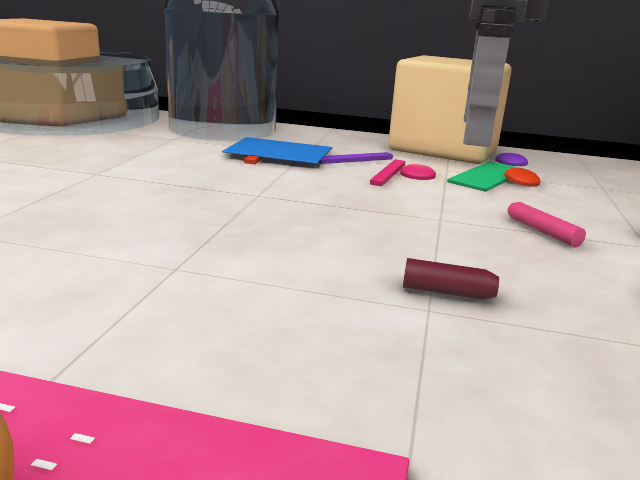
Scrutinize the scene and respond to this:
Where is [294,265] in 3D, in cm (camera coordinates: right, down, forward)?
(-3.2, 3.2, 71.8)

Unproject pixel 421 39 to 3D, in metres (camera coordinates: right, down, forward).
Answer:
(0.275, -0.543, 1.559)

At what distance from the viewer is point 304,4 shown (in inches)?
62.85

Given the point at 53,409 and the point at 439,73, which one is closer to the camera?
the point at 53,409

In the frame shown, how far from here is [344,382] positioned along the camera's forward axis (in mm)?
504

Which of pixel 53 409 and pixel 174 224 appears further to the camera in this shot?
pixel 174 224

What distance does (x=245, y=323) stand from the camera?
0.585 m

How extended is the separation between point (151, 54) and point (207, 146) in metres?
0.676

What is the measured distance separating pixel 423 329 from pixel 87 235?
0.462m

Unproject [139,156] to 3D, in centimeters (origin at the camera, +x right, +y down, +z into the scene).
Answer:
(-35.9, -16.6, 114.3)

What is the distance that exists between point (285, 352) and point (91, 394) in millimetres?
173

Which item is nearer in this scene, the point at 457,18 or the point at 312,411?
the point at 312,411

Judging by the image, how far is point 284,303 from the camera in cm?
62.8

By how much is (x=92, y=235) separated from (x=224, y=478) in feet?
1.591

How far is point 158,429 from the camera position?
0.420 m

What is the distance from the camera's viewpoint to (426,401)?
48.6 centimetres

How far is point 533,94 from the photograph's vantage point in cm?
154.4

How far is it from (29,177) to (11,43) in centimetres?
52.9

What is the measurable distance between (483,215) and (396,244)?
8.38 inches

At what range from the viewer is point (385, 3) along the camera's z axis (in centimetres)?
154.7

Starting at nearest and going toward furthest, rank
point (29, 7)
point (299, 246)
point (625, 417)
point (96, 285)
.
point (625, 417), point (96, 285), point (299, 246), point (29, 7)

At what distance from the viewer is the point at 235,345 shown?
1.795 ft

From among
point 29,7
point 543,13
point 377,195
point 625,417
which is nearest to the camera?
point 625,417
